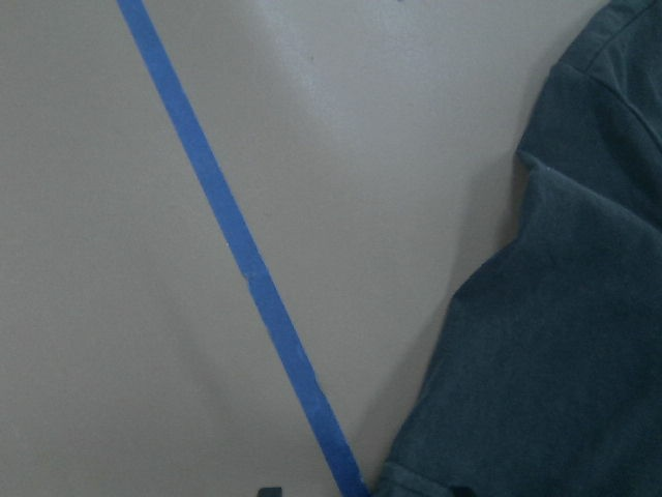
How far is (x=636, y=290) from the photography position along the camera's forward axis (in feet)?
0.719

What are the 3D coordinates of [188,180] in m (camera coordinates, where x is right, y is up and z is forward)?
(-0.058, 0.029, 0.197)

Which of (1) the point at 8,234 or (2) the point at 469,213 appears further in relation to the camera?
(2) the point at 469,213

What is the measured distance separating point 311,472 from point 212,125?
0.475ft

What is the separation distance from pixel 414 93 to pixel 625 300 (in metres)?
0.135

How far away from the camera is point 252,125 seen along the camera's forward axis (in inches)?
8.17

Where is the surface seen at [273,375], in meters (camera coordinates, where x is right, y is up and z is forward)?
(-0.022, -0.048, 0.186)

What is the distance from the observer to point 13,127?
0.190 metres

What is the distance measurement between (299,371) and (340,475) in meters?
0.042

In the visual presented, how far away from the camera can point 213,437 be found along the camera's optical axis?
0.580ft

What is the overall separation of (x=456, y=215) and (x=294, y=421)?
0.112 meters

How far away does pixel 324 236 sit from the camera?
0.662 feet

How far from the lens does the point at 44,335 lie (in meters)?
0.175

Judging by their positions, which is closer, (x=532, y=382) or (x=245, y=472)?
(x=245, y=472)

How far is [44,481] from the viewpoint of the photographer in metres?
0.164

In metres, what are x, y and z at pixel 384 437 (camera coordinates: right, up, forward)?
(0.021, -0.073, 0.188)

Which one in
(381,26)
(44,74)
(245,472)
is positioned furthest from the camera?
(381,26)

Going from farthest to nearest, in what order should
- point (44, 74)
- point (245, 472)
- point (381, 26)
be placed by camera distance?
point (381, 26), point (44, 74), point (245, 472)

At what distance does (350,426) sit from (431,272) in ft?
0.235

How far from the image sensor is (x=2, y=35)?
19.7 centimetres

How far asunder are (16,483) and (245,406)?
0.263 ft

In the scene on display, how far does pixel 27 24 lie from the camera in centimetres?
20.0
